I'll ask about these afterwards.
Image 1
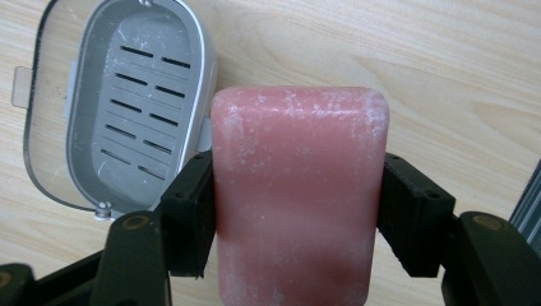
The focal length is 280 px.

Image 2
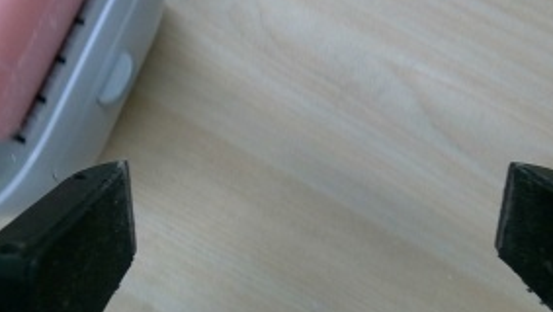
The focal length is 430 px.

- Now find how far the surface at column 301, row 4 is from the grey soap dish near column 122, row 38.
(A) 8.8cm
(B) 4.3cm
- A
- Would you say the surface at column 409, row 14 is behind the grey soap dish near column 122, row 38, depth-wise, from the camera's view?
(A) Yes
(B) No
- A
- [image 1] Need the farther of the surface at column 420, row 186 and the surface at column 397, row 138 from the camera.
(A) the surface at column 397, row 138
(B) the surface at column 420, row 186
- A
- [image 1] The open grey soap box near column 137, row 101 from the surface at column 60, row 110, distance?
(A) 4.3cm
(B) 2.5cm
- A
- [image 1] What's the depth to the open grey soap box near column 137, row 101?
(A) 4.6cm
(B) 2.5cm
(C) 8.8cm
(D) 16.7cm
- D
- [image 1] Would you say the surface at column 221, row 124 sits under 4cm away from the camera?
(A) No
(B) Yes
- A
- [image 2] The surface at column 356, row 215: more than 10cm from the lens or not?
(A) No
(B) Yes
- B
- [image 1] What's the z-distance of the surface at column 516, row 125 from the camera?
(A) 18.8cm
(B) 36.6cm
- A
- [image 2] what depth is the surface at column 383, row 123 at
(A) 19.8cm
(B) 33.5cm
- A
